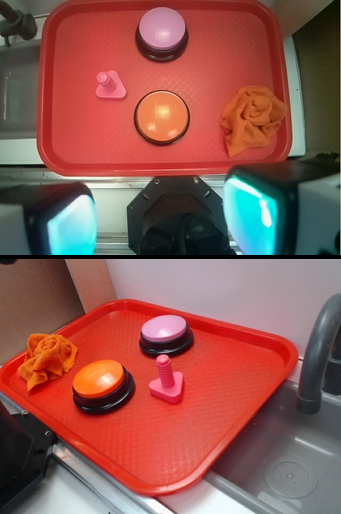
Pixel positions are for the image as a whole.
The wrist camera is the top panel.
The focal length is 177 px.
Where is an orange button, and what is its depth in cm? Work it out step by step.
Pixel: (161, 117)
Edges: (134, 117), (188, 117)
Apparent span = 188 - 134 = 54 px
Actual span ≈ 7.5 cm
Distance from the camera = focal length * actual span / apparent span = 177 * 7.5 / 54 = 24.6 cm
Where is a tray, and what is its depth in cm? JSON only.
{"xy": [53, 154], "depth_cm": 26.6}
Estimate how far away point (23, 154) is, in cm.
27.4
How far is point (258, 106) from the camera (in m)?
0.257
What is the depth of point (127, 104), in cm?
27.6
